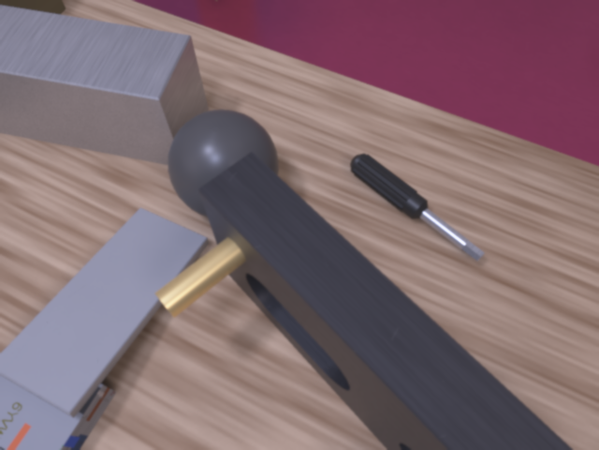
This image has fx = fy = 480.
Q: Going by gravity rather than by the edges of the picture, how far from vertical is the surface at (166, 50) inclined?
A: 90°
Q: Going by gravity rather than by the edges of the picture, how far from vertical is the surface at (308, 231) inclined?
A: 90°
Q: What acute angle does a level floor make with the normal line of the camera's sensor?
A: 61°
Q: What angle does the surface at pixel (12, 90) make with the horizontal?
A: 90°
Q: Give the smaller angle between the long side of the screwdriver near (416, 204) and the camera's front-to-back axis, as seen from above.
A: 45°
